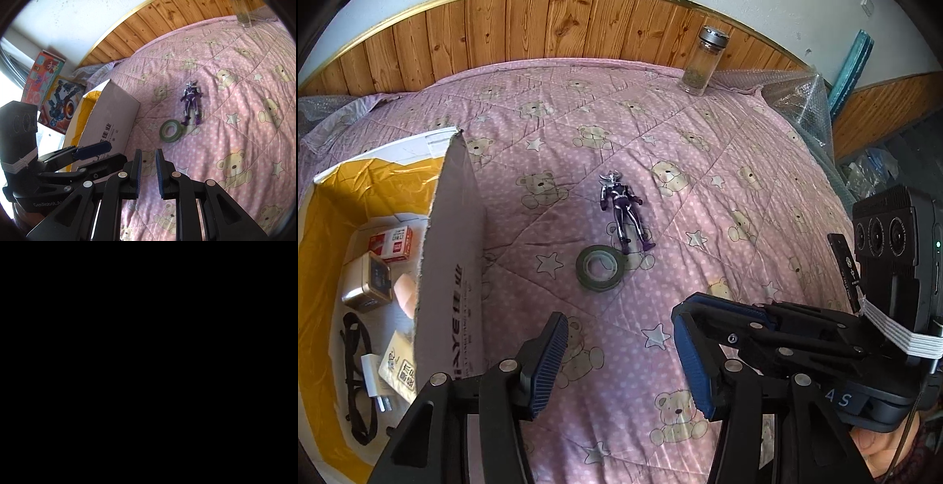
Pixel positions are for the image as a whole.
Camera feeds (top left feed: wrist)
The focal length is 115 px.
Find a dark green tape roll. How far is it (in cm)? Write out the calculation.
Position in the image: (171, 133)
Edge pixels: (160, 137), (181, 125)
Size in the image = sqrt((181 - 160)^2 + (137 - 125)^2) = 24 px
Real size: about 5.0 cm
Distance from the camera = focal length * real size / size in the image = 115 * 5.0 / 24 = 24.0 cm
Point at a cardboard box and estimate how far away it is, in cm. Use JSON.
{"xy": [114, 111], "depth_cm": 26.2}
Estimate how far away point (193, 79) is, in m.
0.251
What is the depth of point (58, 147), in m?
3.613
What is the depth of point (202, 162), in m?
0.164
